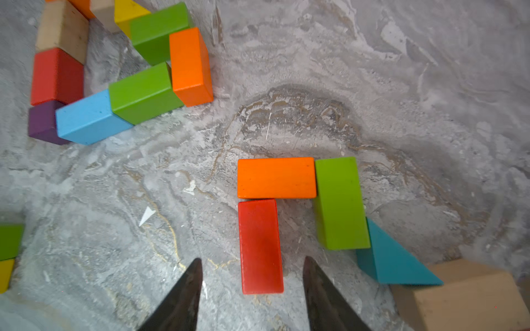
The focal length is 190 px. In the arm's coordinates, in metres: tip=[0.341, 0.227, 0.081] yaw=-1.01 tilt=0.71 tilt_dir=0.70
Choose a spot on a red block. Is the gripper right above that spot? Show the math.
Red block: at (262, 274)
Spot straight below the gripper: (262, 252)
Offset right in the picture ≈ 0.000 m
Offset up in the picture ≈ -0.013 m
Picture right, in the arm's axes = (cos(yaw), sin(yaw)) = (cos(-1.01), sin(-1.01)) = (0.532, -0.847)
Picture up, in the arm's axes = (-sin(yaw), cos(yaw)) = (0.847, 0.532)
Move = offset right × picture right + offset up × picture up = 0.000 × (0.532, -0.847) + (-0.013) × (0.847, 0.532) = (-0.011, -0.007) m
Target = tip + move = (0.341, 0.227) + (-0.011, -0.007) = (0.330, 0.220) m
Length of the move = √((-0.011)² + (-0.007)²) = 0.013 m
Lined up (within 0.02 m)? 0.013 < 0.02, so yes
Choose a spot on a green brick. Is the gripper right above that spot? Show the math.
Green brick: at (337, 202)
Spot straight below the gripper: (262, 252)
Offset right in the picture ≈ 0.055 m
Offset up in the picture ≈ 0.033 m
Picture right, in the arm's axes = (cos(yaw), sin(yaw)) = (cos(-1.01), sin(-1.01)) = (0.532, -0.847)
Picture up, in the arm's axes = (-sin(yaw), cos(yaw)) = (0.847, 0.532)
Move = offset right × picture right + offset up × picture up = 0.055 × (0.532, -0.847) + 0.033 × (0.847, 0.532) = (0.057, -0.029) m
Target = tip + move = (0.341, 0.227) + (0.057, -0.029) = (0.398, 0.198) m
Length of the move = √(0.057² + (-0.029)²) = 0.064 m
Lined up (within 0.02 m)? 0.064 ≥ 0.02, so no
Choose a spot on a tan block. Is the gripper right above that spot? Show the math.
Tan block: at (63, 28)
Spot straight below the gripper: (262, 252)
Offset right in the picture ≈ -0.217 m
Offset up in the picture ≈ 0.209 m
Picture right, in the arm's axes = (cos(yaw), sin(yaw)) = (cos(-1.01), sin(-1.01)) = (0.532, -0.847)
Picture up, in the arm's axes = (-sin(yaw), cos(yaw)) = (0.847, 0.532)
Move = offset right × picture right + offset up × picture up = -0.217 × (0.532, -0.847) + 0.209 × (0.847, 0.532) = (0.062, 0.295) m
Target = tip + move = (0.341, 0.227) + (0.062, 0.295) = (0.403, 0.522) m
Length of the move = √(0.062² + 0.295²) = 0.301 m
Lined up (within 0.02 m)? 0.301 ≥ 0.02, so no
